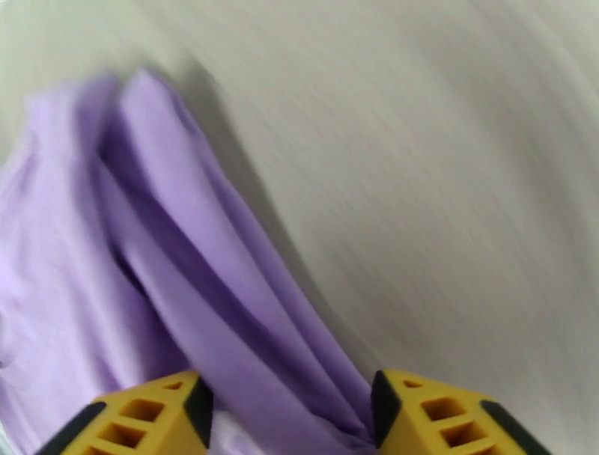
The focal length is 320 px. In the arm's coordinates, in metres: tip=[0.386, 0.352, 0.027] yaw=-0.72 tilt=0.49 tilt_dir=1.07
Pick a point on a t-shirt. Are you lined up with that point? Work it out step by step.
T-shirt: pixel (150, 261)
Going straight down, the gripper lands at: (304, 388)
Error right in the image ≈ -0.048 m
Error up in the image ≈ 0.040 m
Image right, in the arm's axes = (cos(yaw), sin(yaw)) = (cos(-0.72), sin(-0.72)) = (0.752, -0.659)
Image up, in the arm's axes = (-sin(yaw), cos(yaw)) = (0.659, 0.752)
Move = error right × image right + error up × image up = -0.048 × (0.752, -0.659) + 0.040 × (0.659, 0.752) = (-0.010, 0.062) m
Target = tip + move = (0.386, 0.352) + (-0.010, 0.062) = (0.376, 0.414) m
Length of the move = √((-0.010)² + 0.062²) = 0.063 m
Lined up (within 0.02 m)? 0.063 ≥ 0.02, so no
